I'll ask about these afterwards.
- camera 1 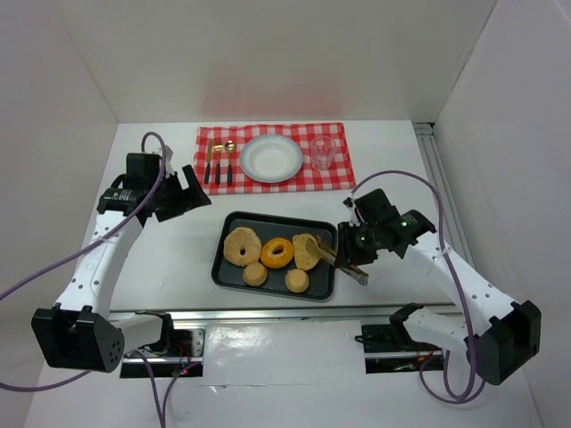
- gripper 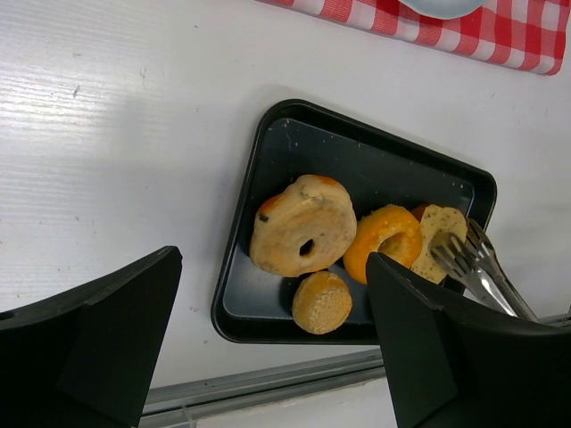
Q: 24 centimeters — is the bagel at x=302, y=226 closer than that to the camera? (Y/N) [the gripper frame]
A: N
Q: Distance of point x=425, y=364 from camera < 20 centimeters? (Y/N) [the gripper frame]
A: Y
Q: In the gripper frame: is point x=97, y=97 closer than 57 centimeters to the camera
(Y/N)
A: Y
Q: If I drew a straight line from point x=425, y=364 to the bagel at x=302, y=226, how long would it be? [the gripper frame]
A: The distance is about 23.1 centimeters.
